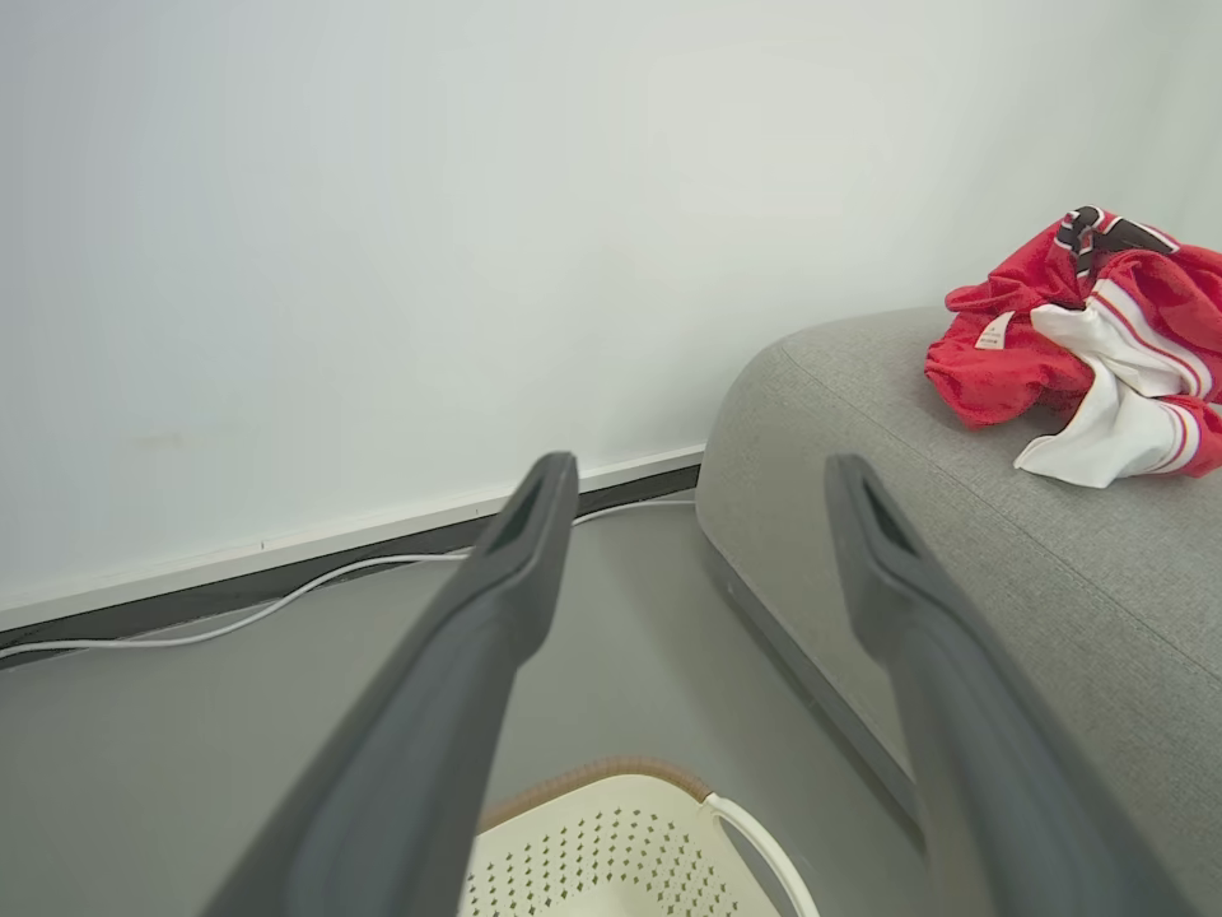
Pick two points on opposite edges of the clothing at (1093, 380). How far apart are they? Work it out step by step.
True size ≈ 16.9 cm
Opposite edges: (1058, 478), (1150, 227)
Size in pixels = √((1150 - 1058)² + (478 - 227)²) = 267 px
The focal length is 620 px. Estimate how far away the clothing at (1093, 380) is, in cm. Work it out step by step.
Distance from the camera = focal length × true size / size in pixels = 620 × 16.9 / 267 = 39.2 cm
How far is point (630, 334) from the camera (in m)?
0.654
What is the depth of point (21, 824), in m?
0.394
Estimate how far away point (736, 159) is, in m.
0.599
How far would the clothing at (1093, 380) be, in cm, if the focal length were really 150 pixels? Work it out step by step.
Distance from the camera = focal length × true size / size in pixels = 150 × 16.9 / 267 = 9.5 cm
